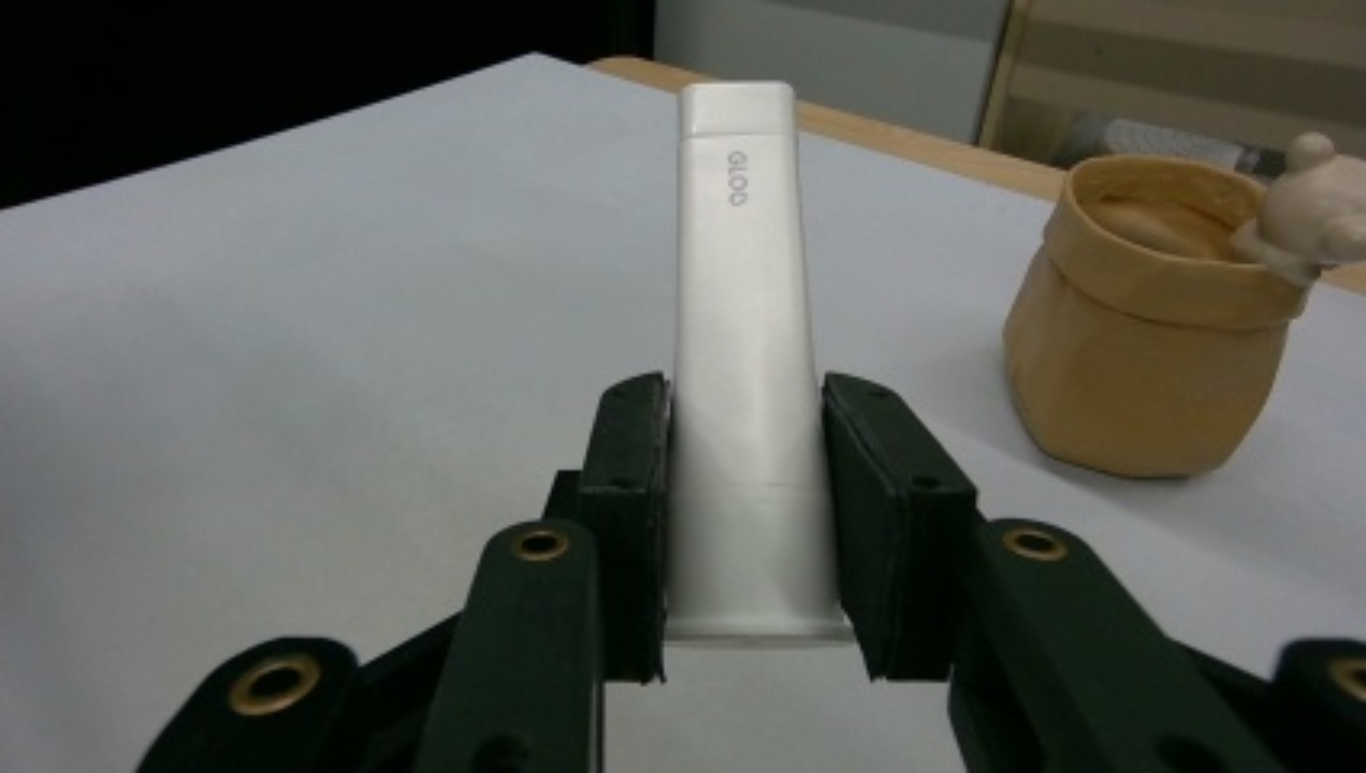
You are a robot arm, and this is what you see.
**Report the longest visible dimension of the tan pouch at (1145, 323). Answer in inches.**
Approximately 4.1 inches.

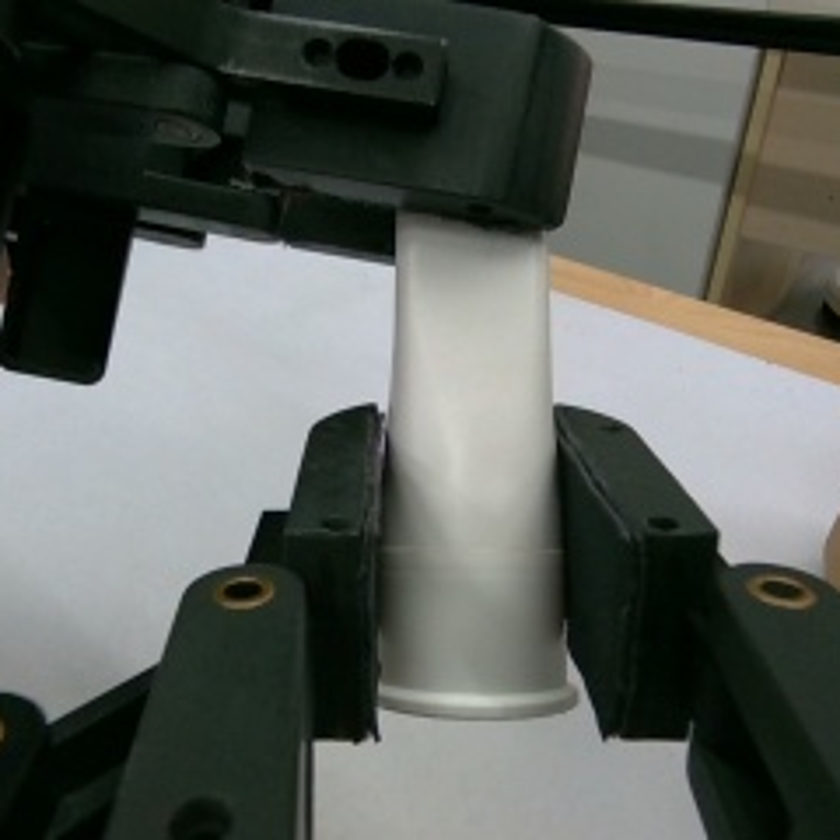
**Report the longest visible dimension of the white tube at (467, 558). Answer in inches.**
Approximately 2.1 inches.

